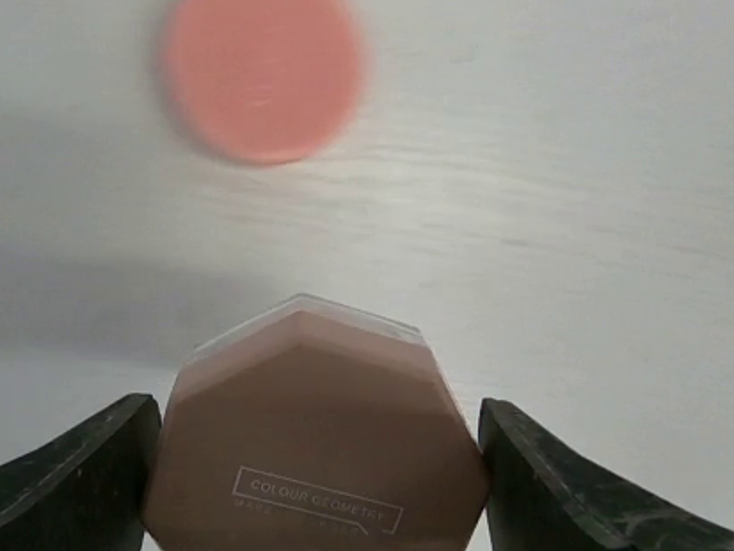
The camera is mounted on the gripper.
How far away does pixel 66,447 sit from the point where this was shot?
Approximately 108 millimeters.
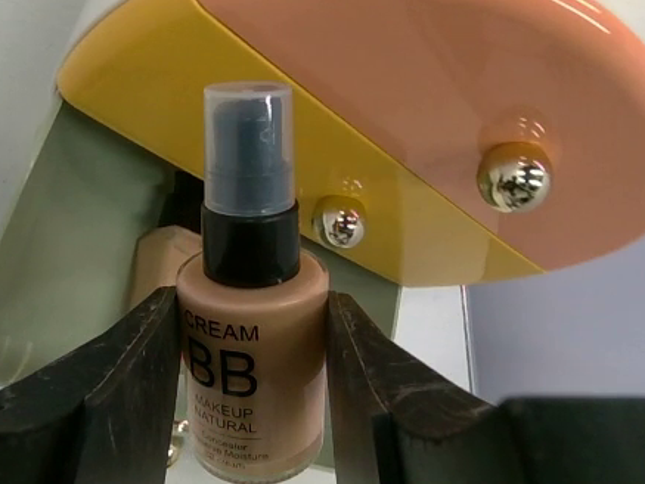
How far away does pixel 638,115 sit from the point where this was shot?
Approximately 182 millimeters.
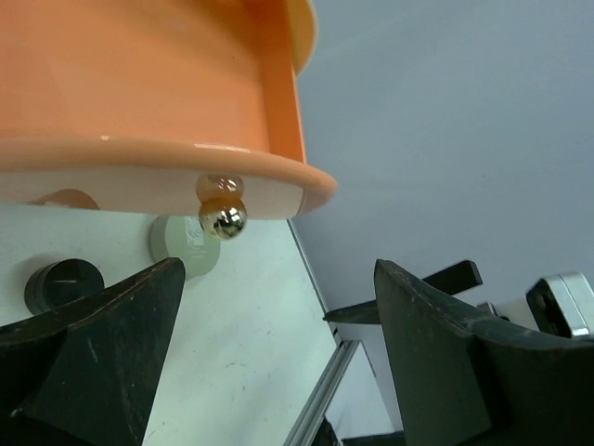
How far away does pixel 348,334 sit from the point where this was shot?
Approximately 720 millimeters.
